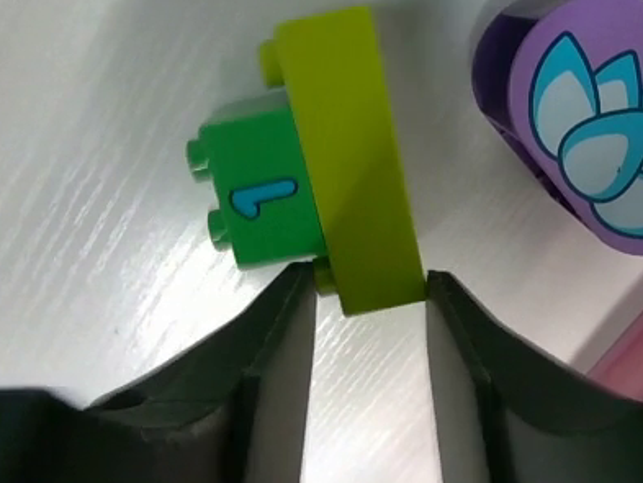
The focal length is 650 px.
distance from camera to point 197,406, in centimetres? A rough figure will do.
8cm
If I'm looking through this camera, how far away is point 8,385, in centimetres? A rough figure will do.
18cm
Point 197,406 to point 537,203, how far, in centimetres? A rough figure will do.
12cm
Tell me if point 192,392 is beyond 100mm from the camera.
no
